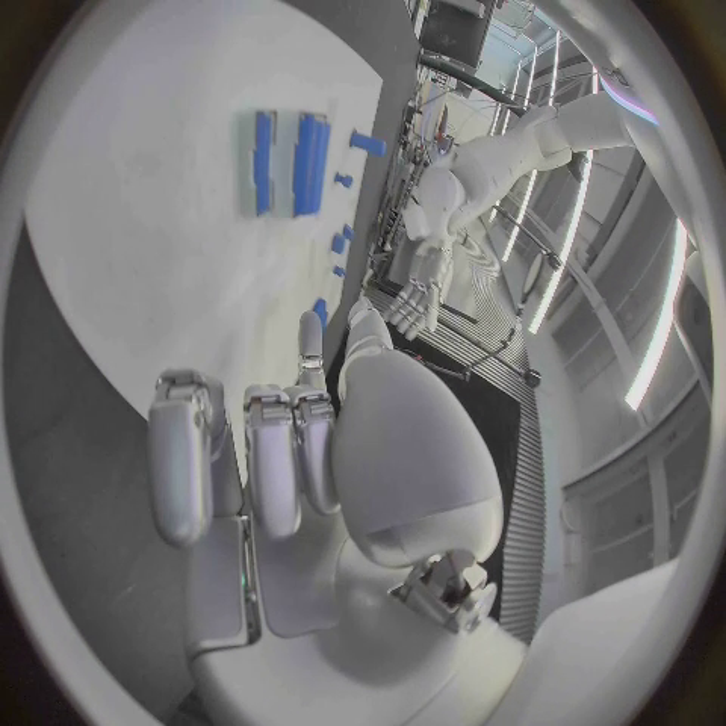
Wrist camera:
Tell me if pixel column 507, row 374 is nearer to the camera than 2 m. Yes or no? Yes
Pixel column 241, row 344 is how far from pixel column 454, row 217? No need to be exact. ~0.37 m
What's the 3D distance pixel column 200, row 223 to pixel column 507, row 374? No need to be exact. ~1.83 m
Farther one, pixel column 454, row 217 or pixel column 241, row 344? Pixel column 454, row 217
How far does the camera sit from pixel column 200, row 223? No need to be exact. ~0.08 m
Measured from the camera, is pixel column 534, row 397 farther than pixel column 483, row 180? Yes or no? Yes
